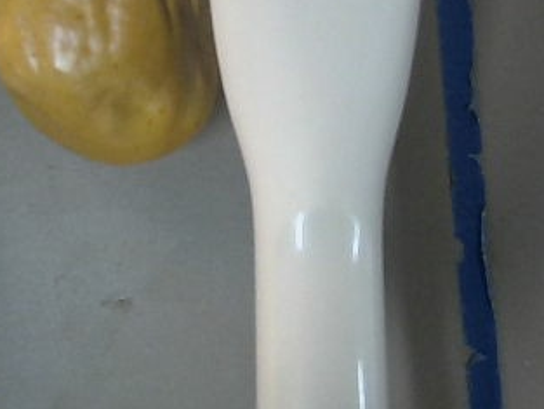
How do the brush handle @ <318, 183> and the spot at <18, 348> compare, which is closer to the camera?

the brush handle @ <318, 183>

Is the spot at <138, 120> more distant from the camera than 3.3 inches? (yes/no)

yes

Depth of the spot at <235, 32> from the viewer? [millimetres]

154 millimetres

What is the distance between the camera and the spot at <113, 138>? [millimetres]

195 millimetres

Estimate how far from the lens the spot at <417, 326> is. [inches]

9.6 inches

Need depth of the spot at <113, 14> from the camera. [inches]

7.2 inches

